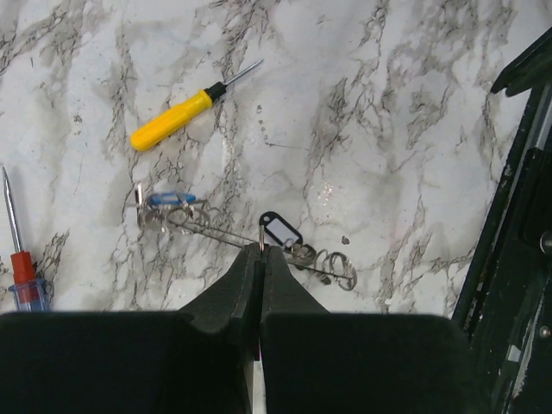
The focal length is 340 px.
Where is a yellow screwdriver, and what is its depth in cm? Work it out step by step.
Location: (181, 114)
Endpoints: (132, 146), (263, 60)
Size in pixels = √((263 - 132)² + (146 - 60)²) = 157 px
Physical size ≈ 15.4 cm
Depth = focal length × physical size / size in pixels = 340 × 15.4 / 157 = 33.4 cm
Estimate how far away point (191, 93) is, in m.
0.326
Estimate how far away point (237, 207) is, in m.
0.324
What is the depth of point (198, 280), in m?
0.312
